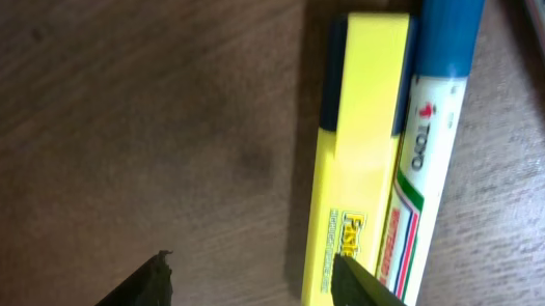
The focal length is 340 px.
> Estimate how far from the lens point [64, 244] is. Report lengths in cm.
15.2 cm
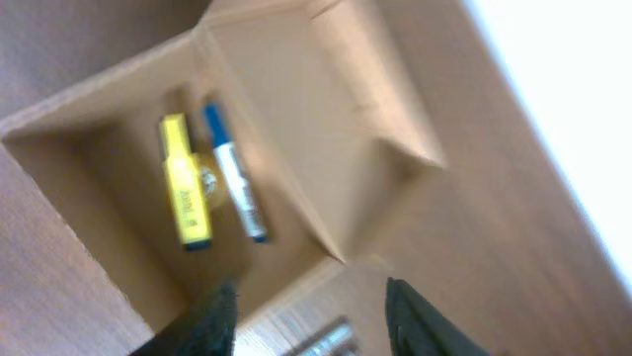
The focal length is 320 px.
> Estimate how far from the lens point [476, 275] is. Report lengths in cm.
41.8 cm
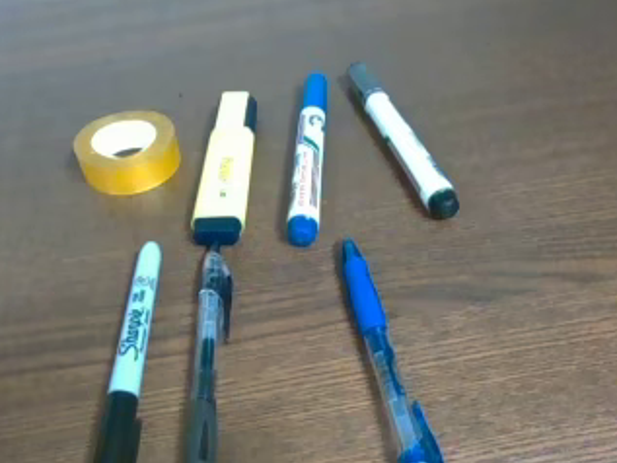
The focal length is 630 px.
> Estimate how far from the lens point [370, 123] is. Report lengths in cm.
38.4 cm
